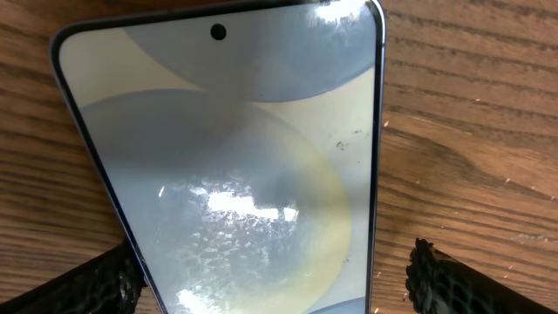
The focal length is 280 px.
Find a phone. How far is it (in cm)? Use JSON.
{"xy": [223, 92], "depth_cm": 6.9}
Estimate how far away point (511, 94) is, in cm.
8.7
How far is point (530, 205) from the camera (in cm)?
10.8
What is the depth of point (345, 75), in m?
0.069
